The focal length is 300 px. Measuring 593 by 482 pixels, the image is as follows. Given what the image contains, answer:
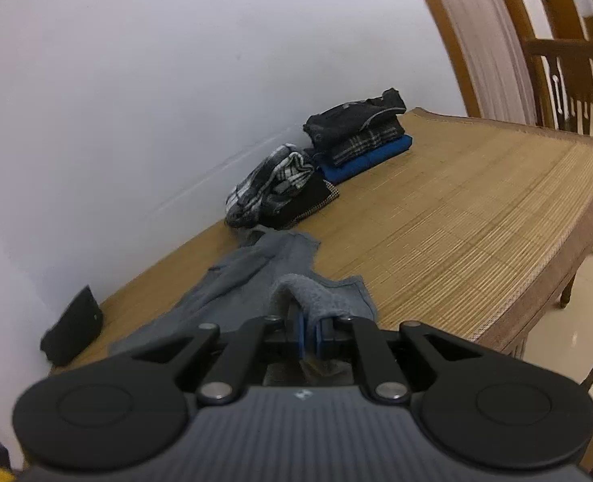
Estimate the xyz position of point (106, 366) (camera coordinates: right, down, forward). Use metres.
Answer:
(-0.049, 0.031, 0.061)

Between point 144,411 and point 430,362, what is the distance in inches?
2.72

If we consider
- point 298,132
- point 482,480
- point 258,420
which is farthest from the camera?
point 298,132

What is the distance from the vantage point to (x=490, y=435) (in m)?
0.039

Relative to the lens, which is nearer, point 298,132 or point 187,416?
point 187,416

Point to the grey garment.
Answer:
[239, 281]

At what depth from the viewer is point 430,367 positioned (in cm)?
6.5

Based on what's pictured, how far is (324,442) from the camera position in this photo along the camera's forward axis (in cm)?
4.5

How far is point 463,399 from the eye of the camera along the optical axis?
51 mm

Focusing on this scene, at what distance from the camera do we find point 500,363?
0.059 meters

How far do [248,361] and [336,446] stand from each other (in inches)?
1.42

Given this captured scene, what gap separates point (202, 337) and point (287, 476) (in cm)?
5.8

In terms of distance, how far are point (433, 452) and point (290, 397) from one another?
32 millimetres

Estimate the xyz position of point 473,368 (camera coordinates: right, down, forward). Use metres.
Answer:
(0.044, 0.031, 0.060)

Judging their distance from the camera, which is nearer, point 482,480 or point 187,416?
point 482,480

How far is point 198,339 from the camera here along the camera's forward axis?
0.282 feet

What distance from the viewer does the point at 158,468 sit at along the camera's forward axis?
3.6cm

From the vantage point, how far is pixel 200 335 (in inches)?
3.48
